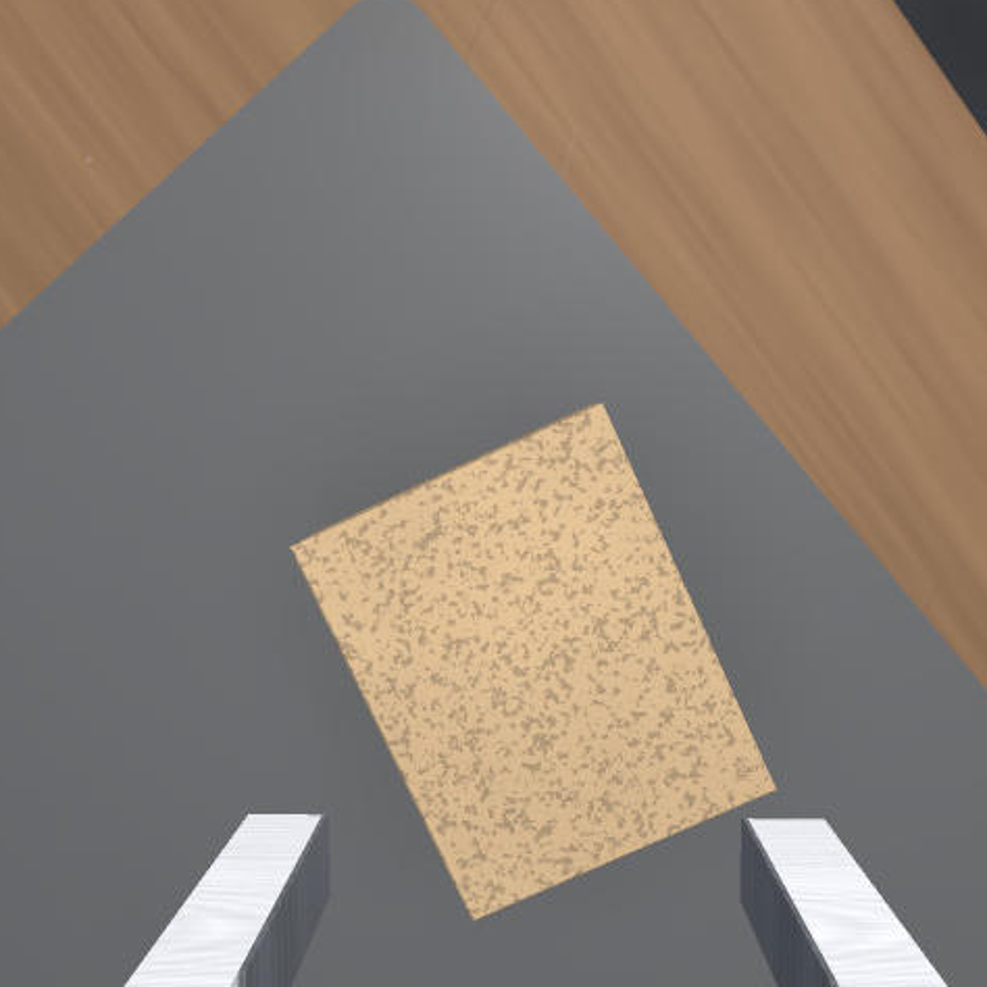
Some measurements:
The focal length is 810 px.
Prompt: How far laterally do the gripper fingers have to travel to be aligned with the spot at (384,906)?
Response: left by 0.042m

Prompt: How far is the box located at (534,663) beyond where the jaws currently end, along the gripper axis?
Response: 0.062m

Prompt: In the direction the fingers point, how far is the spot at (384,906) ahead of the jaws?
Response: 0.093m

Prompt: on the wrist cam picture how far up or down is the box located at (534,663) from where the fingers aim
Response: up by 0.013m

